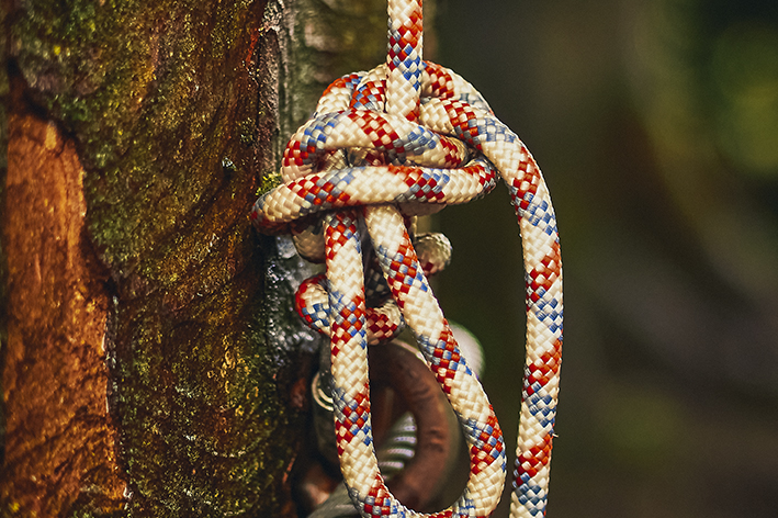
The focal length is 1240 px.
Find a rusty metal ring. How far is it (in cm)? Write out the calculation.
Pixel: (387, 405)
Opposite edges: (368, 350), (442, 484)
Size in the image = sqrt((442 - 368)^2 + (484 - 350)^2) = 153 px
True size: about 5.2 cm
Distance = focal length * true size / size in the image = 1240 * 5.2 / 153 = 42.1 cm
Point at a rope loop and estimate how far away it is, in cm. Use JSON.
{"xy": [384, 204], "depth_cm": 37.2}
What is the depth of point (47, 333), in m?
0.357
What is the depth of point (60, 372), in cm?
35.7
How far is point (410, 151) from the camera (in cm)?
37.5
